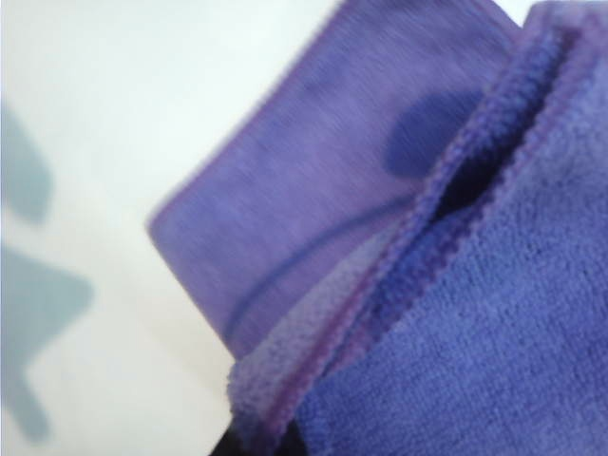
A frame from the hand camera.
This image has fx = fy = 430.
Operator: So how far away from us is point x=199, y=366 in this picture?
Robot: about 19.6 cm
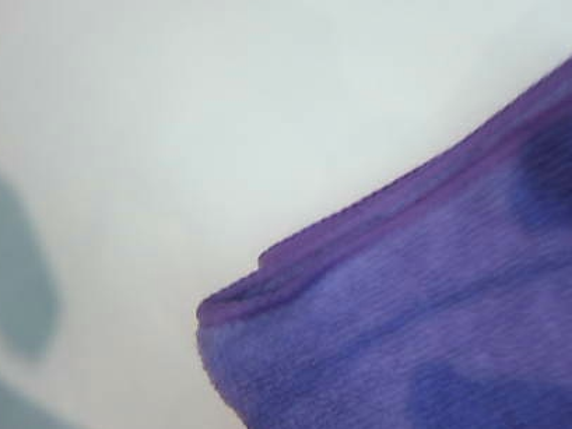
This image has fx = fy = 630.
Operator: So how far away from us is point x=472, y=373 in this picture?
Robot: about 15.9 cm
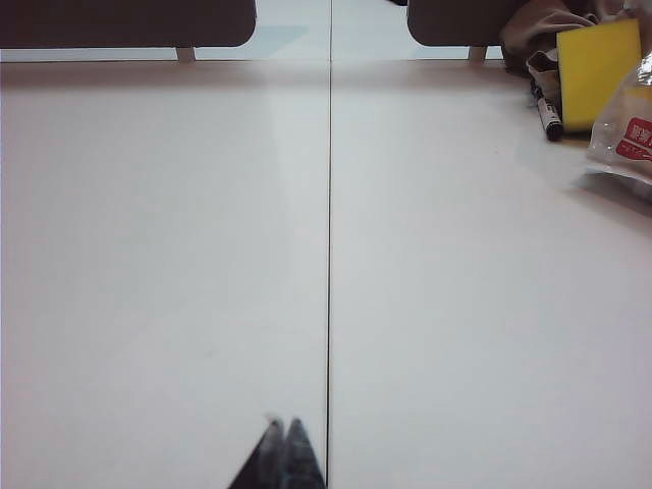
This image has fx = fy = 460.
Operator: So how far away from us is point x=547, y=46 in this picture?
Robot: about 53.2 cm
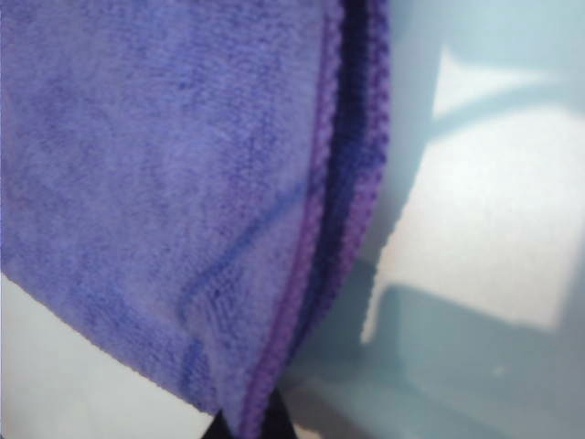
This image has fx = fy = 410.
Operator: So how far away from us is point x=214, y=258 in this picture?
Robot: about 10.5 cm
